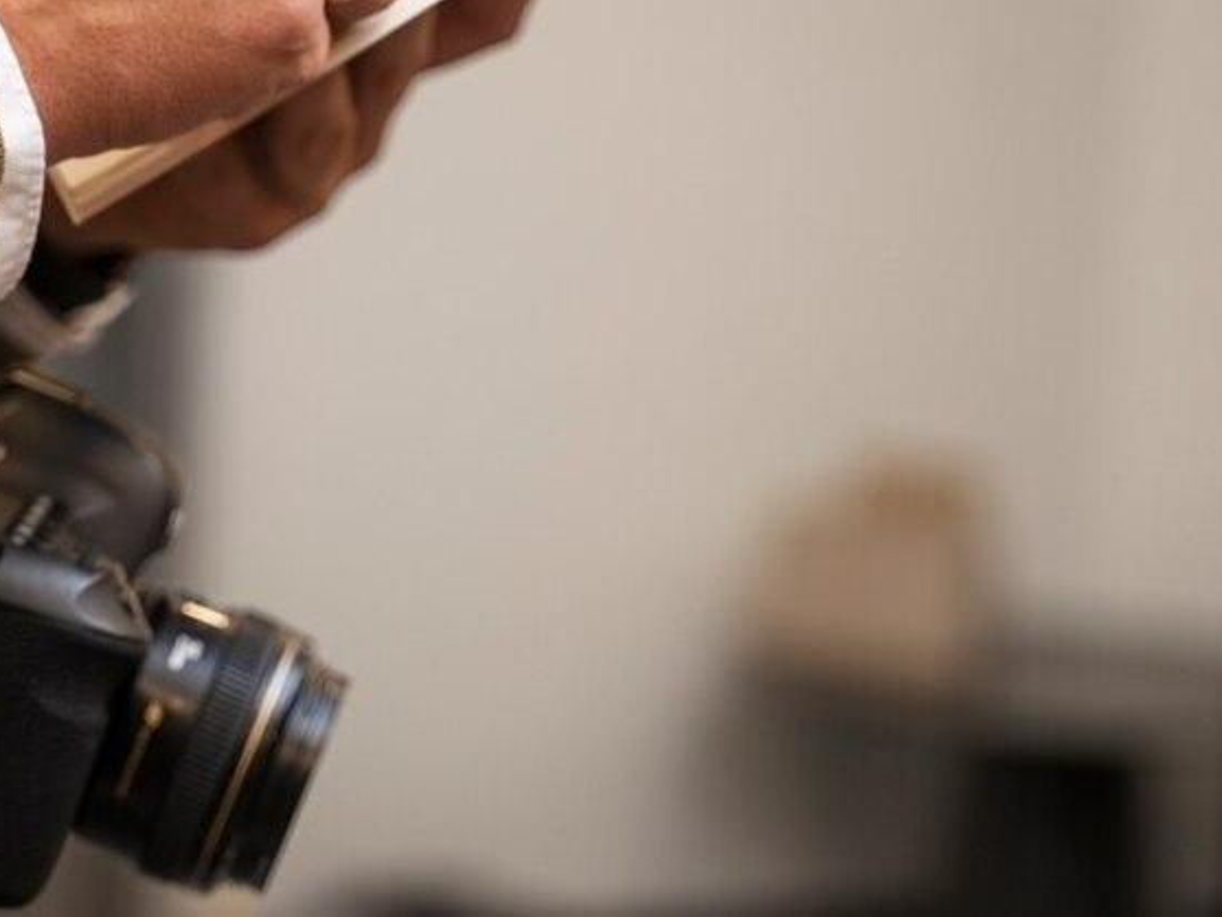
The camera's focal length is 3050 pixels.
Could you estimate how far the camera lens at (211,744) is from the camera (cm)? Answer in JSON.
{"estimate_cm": 75.9}

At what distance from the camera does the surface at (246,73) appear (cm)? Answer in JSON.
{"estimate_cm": 69.8}

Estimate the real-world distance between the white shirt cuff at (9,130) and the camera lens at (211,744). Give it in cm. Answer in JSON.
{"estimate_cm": 18.3}

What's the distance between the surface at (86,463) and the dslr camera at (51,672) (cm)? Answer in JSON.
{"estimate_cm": 8.8}

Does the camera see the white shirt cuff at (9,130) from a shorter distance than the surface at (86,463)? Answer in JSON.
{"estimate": true}

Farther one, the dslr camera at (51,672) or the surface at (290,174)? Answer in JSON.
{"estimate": "surface at (290,174)"}

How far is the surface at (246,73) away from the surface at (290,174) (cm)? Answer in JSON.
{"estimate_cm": 17.8}

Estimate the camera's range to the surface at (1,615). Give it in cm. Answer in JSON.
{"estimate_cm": 72.7}

